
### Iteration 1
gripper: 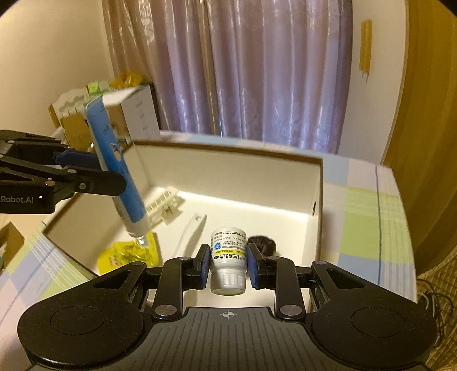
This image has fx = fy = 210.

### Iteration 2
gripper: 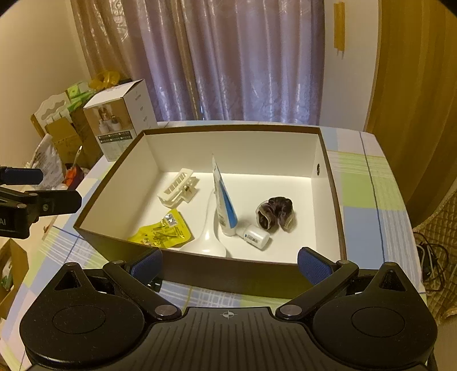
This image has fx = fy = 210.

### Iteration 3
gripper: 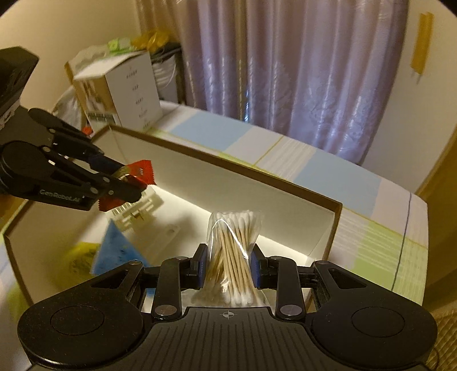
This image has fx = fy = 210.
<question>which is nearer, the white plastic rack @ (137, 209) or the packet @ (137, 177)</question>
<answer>the packet</answer>
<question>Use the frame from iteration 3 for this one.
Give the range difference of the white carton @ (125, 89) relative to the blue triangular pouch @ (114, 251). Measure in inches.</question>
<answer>8.0 in.</answer>
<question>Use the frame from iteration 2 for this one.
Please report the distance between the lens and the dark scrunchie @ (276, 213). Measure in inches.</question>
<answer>It's roughly 13.3 in from the lens.</answer>
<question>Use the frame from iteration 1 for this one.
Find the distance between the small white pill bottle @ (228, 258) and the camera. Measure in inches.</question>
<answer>Around 4.9 in.</answer>
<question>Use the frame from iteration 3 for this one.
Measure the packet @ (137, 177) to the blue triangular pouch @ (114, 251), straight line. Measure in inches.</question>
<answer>Roughly 3.3 in in a straight line.</answer>
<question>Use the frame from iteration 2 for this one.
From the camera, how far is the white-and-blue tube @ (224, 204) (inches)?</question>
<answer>Estimated at 11.0 in.</answer>
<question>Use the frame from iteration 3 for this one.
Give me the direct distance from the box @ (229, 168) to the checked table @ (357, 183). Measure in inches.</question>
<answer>Somewhere around 10.4 in.</answer>
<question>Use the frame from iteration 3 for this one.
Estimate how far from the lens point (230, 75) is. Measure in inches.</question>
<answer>Looks like 47.9 in.</answer>
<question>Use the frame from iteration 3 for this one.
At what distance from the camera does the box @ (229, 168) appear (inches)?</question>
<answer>Depth: 8.5 in.</answer>
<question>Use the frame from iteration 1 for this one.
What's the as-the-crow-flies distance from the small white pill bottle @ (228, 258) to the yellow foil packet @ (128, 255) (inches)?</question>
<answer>Straight line: 9.5 in.</answer>
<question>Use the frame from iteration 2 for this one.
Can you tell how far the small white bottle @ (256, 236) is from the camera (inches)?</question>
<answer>12.3 in or so.</answer>
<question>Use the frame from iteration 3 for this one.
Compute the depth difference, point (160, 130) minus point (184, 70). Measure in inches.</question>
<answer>Looks like -36.2 in.</answer>
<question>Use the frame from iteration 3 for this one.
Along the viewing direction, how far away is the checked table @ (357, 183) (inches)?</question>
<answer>Estimated at 13.3 in.</answer>
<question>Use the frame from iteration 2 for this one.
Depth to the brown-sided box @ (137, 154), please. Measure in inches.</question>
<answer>It's 15.3 in away.</answer>
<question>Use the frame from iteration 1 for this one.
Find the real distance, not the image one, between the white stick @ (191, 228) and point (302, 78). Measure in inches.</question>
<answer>Best guess: 46.6 in.</answer>
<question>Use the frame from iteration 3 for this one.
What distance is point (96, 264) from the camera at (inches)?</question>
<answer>I'd say 4.9 in.</answer>
